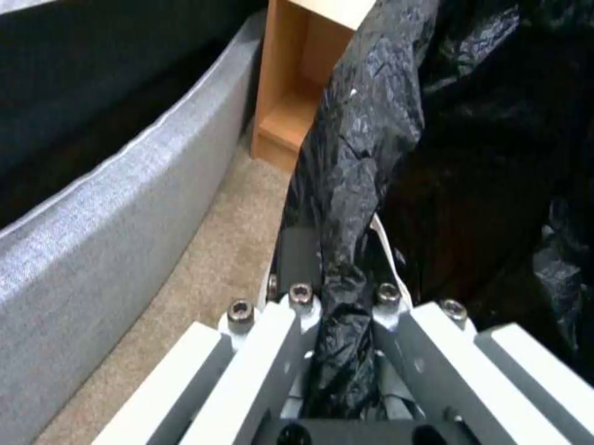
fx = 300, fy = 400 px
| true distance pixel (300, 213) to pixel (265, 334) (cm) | 5.9 |
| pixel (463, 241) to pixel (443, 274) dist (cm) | 2.4 |
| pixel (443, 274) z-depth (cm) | 23.4 |
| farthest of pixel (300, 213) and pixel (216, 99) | pixel (216, 99) |
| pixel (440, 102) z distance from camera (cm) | 17.1 |
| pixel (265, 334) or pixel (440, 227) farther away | pixel (440, 227) |
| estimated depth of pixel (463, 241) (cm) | 22.3 |
